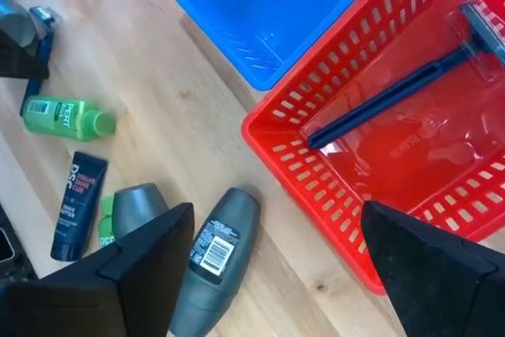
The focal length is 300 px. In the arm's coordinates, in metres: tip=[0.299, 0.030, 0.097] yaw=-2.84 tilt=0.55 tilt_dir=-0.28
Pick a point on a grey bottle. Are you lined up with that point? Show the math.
Grey bottle: at (215, 253)
Spot straight below the gripper: (333, 193)
Offset right in the image ≈ -0.078 m
Offset up in the image ≈ -0.046 m
Image right, in the arm's axes = (cos(yaw), sin(yaw)) = (cos(-2.84), sin(-2.84)) = (-0.955, -0.297)
Image up, in the arm's axes = (-sin(yaw), cos(yaw)) = (0.297, -0.955)
Move = offset right * image right + offset up * image up = -0.078 * (-0.955, -0.297) + (-0.046) * (0.297, -0.955) = (0.061, 0.067) m
New position = tip + move = (0.299, 0.030) + (0.061, 0.067) = (0.360, 0.097) m
Length of the move = sqrt(0.061^2 + 0.067^2) = 0.091 m
Lined up (within 0.02 m)? 0.091 >= 0.02, so no
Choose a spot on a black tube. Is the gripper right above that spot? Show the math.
Black tube: at (77, 206)
Spot straight below the gripper: (333, 193)
Offset right in the image ≈ -0.239 m
Offset up in the image ≈ -0.029 m
Image right, in the arm's axes = (cos(yaw), sin(yaw)) = (cos(-2.84), sin(-2.84)) = (-0.955, -0.297)
Image up, in the arm's axes = (-sin(yaw), cos(yaw)) = (0.297, -0.955)
Move = offset right * image right + offset up * image up = -0.239 * (-0.955, -0.297) + (-0.029) * (0.297, -0.955) = (0.220, 0.099) m
New position = tip + move = (0.299, 0.030) + (0.220, 0.099) = (0.519, 0.129) m
Length of the move = sqrt(0.220^2 + 0.099^2) = 0.241 m
Lined up (within 0.02 m)? 0.241 >= 0.02, so no
